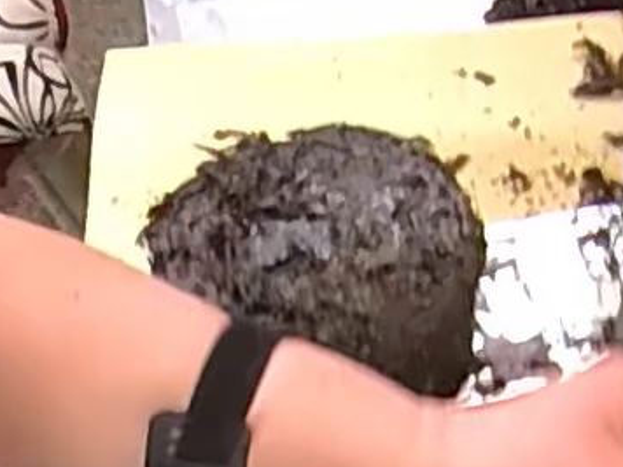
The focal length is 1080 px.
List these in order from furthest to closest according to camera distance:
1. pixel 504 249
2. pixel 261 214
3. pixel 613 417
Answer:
1. pixel 504 249
2. pixel 261 214
3. pixel 613 417

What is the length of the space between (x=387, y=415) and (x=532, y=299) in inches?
16.55

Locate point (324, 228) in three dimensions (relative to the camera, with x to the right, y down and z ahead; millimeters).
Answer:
(8, -3, 659)

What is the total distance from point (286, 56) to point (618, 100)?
278mm

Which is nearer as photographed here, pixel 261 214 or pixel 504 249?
pixel 261 214

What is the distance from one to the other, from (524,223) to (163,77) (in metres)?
0.340

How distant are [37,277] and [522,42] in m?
0.616

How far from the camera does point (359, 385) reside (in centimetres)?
39.0

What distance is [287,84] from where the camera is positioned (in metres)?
0.909

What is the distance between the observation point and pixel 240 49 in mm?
917

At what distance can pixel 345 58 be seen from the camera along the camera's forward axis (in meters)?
0.904

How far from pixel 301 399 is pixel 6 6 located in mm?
907

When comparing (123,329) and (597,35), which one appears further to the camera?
(597,35)

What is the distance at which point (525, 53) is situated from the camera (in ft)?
2.948

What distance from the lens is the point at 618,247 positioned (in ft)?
2.602

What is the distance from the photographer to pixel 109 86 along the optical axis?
36.77 inches

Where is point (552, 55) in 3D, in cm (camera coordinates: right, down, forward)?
(20.2, -15.0, 89.5)

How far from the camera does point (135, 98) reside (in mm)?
941

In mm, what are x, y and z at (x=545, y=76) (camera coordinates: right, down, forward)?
(193, -130, 884)

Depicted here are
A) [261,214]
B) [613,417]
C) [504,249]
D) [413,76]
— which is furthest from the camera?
[413,76]

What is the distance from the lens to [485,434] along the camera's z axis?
382 millimetres
